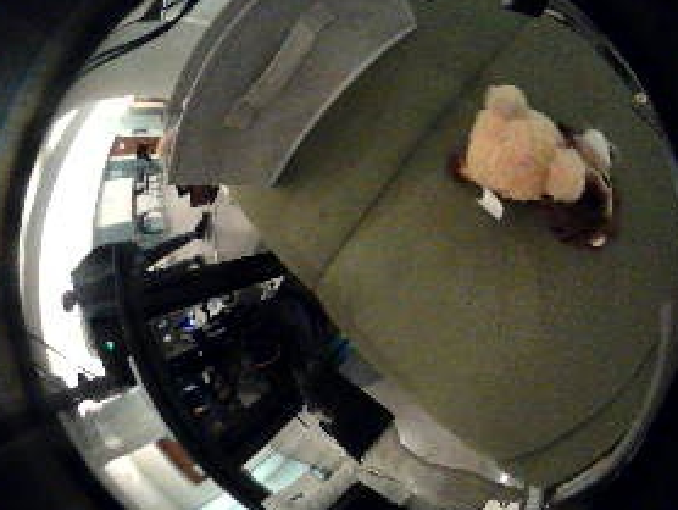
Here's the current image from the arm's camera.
The spot at pixel x=479, y=142 appears at a camera distance of 89 millimetres.
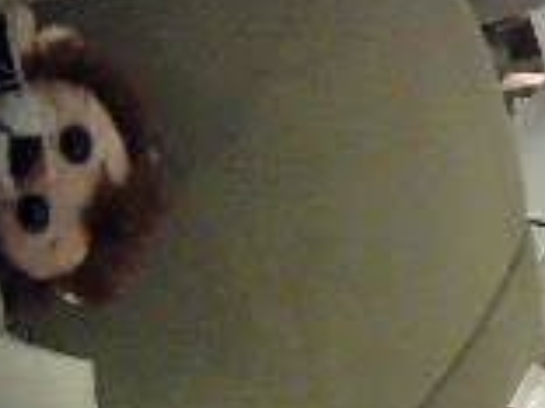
The spot at pixel x=218, y=43 appears at a camera distance of 148 millimetres.
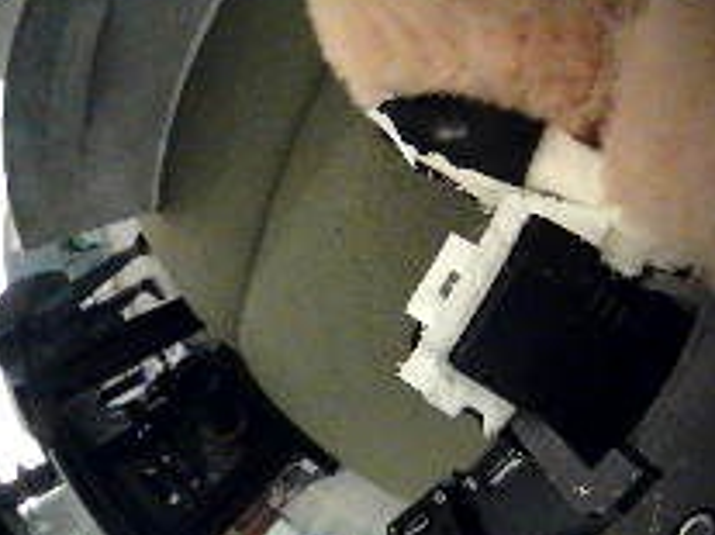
The spot at pixel x=202, y=433 appears at a camera distance of 522 millimetres.
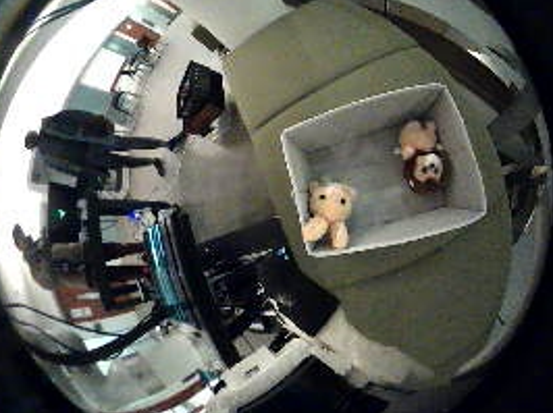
The spot at pixel x=379, y=102 appears at a camera distance of 214 millimetres.
